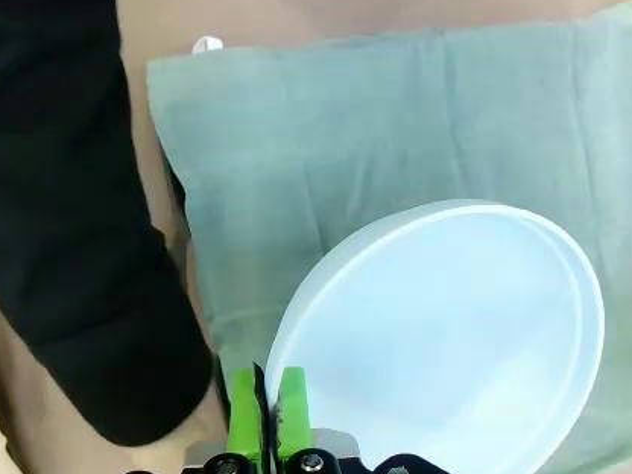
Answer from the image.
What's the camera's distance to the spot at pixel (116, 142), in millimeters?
196 mm
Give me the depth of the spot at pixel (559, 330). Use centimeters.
16.2 cm
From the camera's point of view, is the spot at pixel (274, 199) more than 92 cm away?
no
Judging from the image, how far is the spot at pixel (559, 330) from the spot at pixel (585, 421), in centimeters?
33.6 cm
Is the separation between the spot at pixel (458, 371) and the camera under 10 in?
yes
